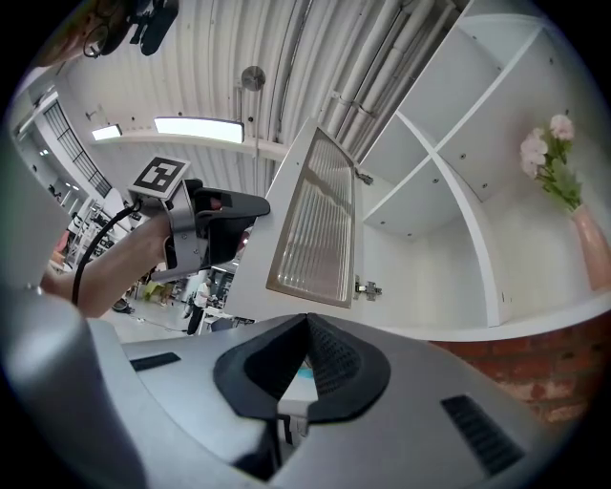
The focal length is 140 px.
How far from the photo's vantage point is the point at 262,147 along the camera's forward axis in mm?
1404

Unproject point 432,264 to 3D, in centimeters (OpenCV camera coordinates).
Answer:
(40.3, 6.9, 37.3)

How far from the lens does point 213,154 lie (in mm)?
1717

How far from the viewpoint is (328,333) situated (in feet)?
0.258

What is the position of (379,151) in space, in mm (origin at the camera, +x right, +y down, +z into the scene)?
(296, -373, 497)

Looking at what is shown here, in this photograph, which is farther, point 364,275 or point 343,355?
point 364,275

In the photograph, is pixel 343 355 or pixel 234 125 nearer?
pixel 343 355

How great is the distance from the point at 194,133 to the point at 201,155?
2.844ft

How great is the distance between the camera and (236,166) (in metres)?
1.892

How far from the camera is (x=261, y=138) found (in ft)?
4.763

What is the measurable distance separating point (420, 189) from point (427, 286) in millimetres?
300

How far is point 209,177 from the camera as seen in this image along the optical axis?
2.152 metres

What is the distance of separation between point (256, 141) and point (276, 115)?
354mm

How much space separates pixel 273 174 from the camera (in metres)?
1.934

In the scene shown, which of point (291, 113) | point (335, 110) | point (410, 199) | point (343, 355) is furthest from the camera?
point (291, 113)

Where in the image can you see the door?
[320, 235]

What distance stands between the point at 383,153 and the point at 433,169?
34.0 cm

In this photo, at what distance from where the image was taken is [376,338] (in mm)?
68
